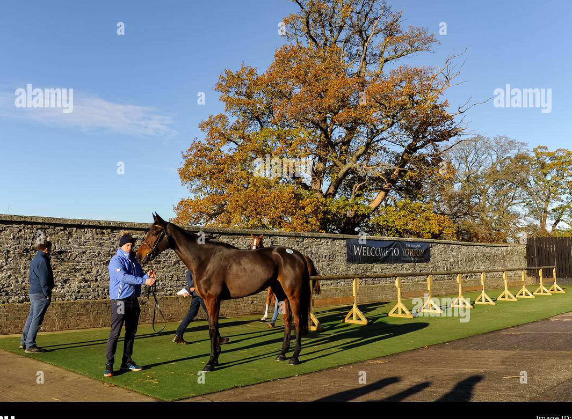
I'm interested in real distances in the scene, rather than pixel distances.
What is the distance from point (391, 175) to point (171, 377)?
24.8 metres

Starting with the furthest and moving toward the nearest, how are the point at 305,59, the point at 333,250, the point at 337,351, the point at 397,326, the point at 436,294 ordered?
the point at 305,59 > the point at 436,294 > the point at 333,250 > the point at 397,326 > the point at 337,351

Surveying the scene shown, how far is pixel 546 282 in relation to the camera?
29.0 m

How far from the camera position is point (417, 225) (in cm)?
3035

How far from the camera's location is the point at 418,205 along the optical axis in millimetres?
30643

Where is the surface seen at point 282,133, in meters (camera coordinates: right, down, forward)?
(-0.18, -4.22, 27.47)

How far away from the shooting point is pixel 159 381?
22.6 feet

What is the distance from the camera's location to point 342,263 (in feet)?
64.1

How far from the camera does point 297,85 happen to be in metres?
28.3

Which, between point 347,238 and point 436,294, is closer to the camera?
point 347,238

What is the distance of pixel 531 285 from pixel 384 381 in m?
24.6

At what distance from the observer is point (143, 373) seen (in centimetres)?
741

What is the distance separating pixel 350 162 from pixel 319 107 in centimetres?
408

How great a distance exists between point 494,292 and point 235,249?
21.4 m

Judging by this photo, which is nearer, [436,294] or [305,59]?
[436,294]

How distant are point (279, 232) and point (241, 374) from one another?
31.3 ft

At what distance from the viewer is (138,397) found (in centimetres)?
613

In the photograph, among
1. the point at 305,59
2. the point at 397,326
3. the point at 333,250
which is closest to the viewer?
the point at 397,326

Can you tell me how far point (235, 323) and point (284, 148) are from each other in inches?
595

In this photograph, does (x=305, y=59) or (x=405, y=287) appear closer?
(x=405, y=287)

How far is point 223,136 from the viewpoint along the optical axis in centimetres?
2957

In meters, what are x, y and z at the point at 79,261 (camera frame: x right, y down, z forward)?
(-4.95, 1.23, 11.96)

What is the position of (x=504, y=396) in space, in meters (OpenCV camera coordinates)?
(2.61, 2.23, 6.05)
